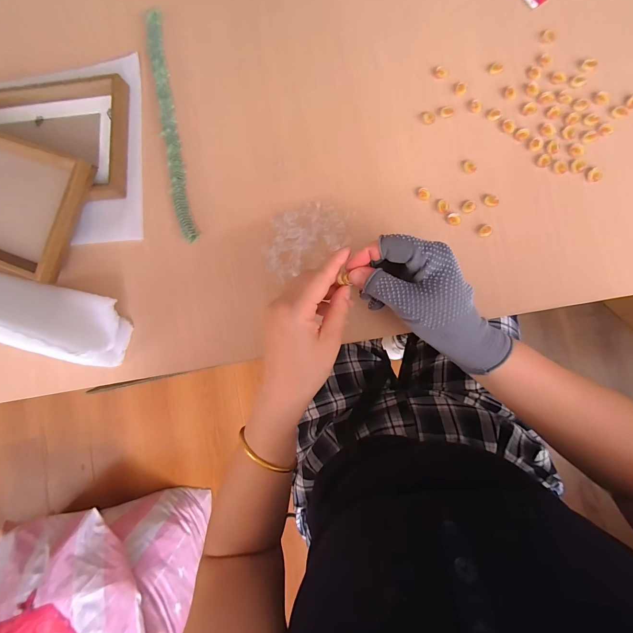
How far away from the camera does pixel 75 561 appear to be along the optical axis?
2.587 ft

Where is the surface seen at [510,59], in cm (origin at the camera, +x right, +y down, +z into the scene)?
(21.2, -28.4, 33.5)

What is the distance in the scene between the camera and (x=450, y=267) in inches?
9.75

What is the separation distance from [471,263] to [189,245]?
0.320 m

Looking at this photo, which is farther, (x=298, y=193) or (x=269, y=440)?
(x=298, y=193)

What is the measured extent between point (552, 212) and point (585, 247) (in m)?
0.047

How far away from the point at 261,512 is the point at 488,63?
1.788 feet

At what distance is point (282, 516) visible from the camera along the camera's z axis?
1.143 ft

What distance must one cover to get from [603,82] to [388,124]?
22.3 centimetres

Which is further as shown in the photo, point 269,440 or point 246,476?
point 246,476

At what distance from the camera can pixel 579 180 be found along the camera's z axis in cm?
32.4

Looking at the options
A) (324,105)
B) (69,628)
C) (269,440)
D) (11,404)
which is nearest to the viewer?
(269,440)

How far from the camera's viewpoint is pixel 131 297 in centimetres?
35.9

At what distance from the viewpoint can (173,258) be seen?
36.1 centimetres

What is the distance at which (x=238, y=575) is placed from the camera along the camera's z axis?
0.310 meters

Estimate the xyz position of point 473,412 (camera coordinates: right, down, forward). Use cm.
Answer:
(20.2, 12.3, 41.0)

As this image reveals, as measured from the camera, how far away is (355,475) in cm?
35.6

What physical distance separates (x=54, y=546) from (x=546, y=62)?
1392mm

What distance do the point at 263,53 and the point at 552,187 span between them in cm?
36.8

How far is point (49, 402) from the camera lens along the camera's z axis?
3.628 feet

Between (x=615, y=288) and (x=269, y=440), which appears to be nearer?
(x=269, y=440)

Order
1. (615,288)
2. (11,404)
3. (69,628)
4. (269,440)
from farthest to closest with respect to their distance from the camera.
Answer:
(11,404), (69,628), (615,288), (269,440)

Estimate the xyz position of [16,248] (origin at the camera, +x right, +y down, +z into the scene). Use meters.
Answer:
(-0.356, -0.081, 0.346)
